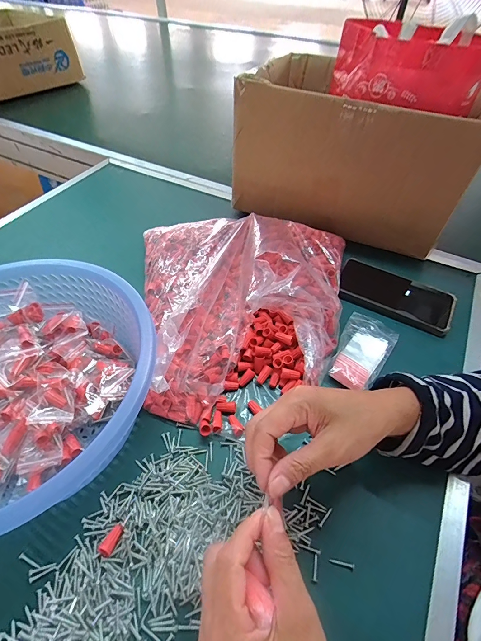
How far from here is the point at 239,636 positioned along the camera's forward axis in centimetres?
18.4

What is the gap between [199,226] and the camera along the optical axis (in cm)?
50.4

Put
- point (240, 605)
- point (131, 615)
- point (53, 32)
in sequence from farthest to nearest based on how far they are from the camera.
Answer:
point (53, 32) → point (131, 615) → point (240, 605)

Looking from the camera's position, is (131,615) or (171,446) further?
(171,446)

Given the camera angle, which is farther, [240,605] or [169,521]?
[169,521]

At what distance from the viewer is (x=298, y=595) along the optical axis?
0.204m

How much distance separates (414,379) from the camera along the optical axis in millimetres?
291

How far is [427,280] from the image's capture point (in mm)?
489

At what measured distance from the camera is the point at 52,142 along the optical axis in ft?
2.612

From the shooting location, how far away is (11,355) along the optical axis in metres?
0.344

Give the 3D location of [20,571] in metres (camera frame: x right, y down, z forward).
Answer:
(-0.188, 0.215, 0.278)

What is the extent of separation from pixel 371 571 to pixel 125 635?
0.673ft

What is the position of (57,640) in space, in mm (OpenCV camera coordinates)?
(-137, 240, 245)

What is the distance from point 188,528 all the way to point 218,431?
0.307ft

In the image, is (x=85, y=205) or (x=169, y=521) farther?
(x=85, y=205)

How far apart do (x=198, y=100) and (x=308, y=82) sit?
0.667 m

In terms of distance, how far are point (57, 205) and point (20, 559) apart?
0.585 m

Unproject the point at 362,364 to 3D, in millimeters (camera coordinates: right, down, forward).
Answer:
(148, 54, 396)

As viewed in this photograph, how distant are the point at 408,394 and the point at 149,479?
255 millimetres

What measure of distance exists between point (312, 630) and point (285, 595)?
0.024m

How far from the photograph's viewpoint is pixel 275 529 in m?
0.224

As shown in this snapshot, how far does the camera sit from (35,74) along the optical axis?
3.110 feet

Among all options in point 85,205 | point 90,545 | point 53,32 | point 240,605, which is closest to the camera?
point 240,605
